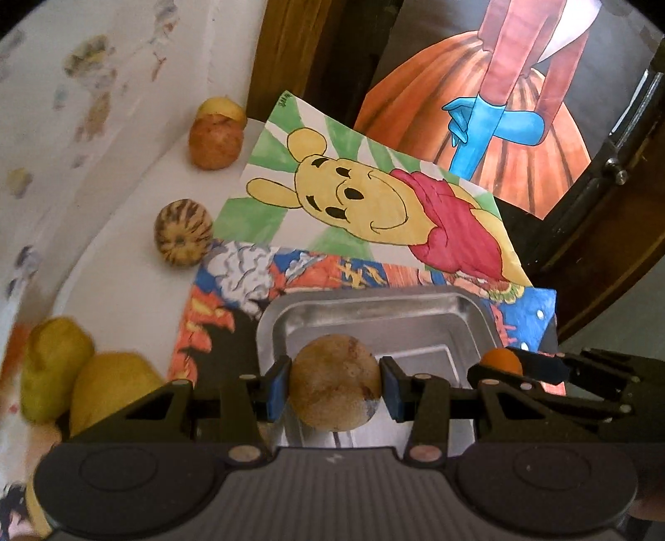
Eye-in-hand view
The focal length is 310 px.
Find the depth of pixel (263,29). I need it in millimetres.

269 millimetres.

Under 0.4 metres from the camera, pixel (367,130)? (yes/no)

No.

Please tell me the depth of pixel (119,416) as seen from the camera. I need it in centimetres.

6.3 centimetres.

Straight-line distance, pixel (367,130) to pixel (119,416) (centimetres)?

65.5 centimetres.

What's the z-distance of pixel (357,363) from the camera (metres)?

0.132 metres.

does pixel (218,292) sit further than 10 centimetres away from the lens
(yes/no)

Yes.

